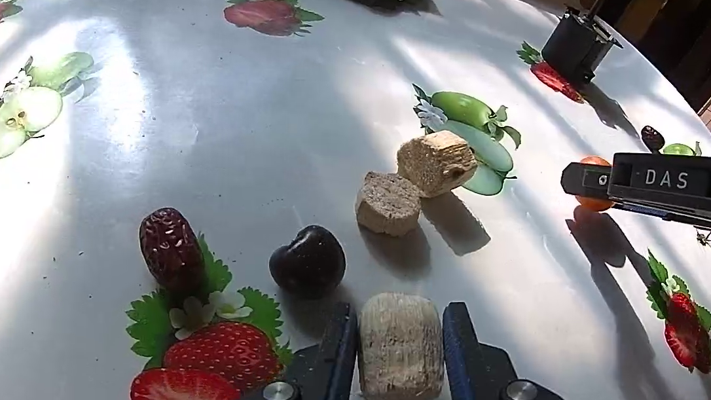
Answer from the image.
> If this photo were cut into a left photo and a right photo, which one, left or right, would the red date mostly be missing from?
right
> Loading items starting from the right side of the image, is the red date loaded after or before the pale beige chunk?
after
